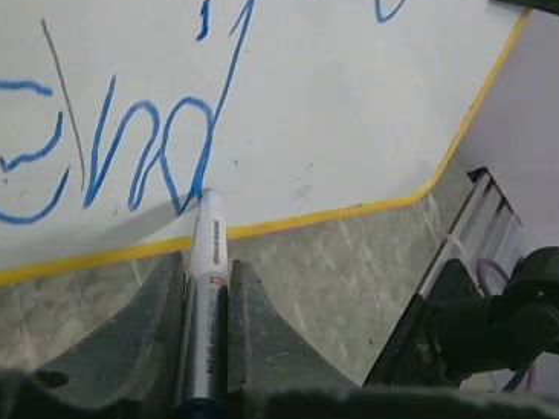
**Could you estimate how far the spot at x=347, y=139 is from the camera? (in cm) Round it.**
Roughly 25 centimetres.

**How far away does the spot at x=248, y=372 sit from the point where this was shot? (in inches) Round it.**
Estimated at 3 inches.

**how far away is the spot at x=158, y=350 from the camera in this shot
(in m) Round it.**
The camera is 0.09 metres from the spot at x=158, y=350.

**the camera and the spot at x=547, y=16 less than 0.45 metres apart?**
no

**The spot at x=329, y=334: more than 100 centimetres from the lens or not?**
no

